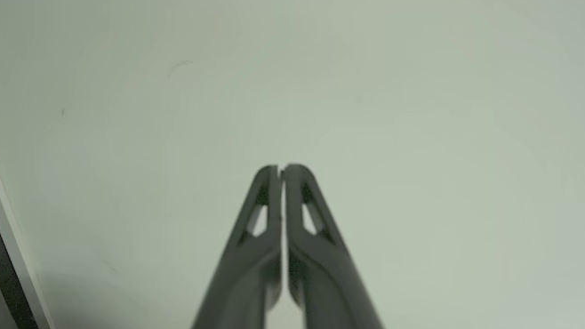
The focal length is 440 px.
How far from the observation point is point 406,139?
2.057ft

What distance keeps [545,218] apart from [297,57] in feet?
1.556

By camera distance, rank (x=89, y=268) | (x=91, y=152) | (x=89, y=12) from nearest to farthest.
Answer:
(x=89, y=12) < (x=91, y=152) < (x=89, y=268)

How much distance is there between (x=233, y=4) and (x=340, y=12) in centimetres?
13.2

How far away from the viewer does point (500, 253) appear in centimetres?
74.0

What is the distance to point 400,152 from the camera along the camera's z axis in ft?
2.096

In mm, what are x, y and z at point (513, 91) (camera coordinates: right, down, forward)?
(298, -100, 593)

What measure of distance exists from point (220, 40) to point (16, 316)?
0.660m

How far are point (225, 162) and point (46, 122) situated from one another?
262mm

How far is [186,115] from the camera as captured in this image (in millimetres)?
600

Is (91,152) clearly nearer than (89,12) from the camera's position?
No

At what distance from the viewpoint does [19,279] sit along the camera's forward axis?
2.430 feet

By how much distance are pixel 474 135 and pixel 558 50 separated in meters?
0.151

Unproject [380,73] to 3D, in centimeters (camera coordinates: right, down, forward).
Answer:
(11.7, -12.1, 57.7)

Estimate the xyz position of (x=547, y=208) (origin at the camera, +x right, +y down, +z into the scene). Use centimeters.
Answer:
(39.7, 6.8, 69.3)

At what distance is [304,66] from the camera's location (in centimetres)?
56.8

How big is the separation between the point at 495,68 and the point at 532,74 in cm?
5.1

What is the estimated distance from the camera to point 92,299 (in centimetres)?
78.3

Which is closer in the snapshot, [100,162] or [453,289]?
[100,162]

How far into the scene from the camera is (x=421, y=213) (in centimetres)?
69.6

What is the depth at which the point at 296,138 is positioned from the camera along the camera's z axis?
0.623m

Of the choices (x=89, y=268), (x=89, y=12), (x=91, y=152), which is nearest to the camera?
(x=89, y=12)

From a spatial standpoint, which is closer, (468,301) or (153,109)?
(153,109)
